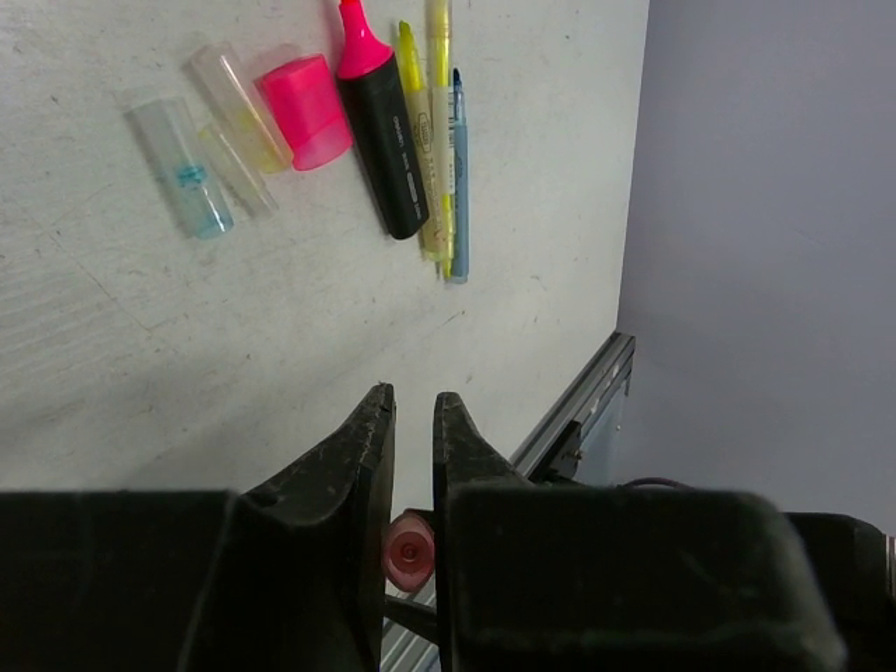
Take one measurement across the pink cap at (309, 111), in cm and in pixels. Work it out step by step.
Physical size ≈ 2.3 cm
Opposite edges: (279, 124), (339, 99)
Size in pixels = sqrt((339 - 279)^2 + (124 - 99)^2) = 65 px
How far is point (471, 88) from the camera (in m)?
0.282
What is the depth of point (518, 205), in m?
0.358
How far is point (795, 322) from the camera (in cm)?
59.3
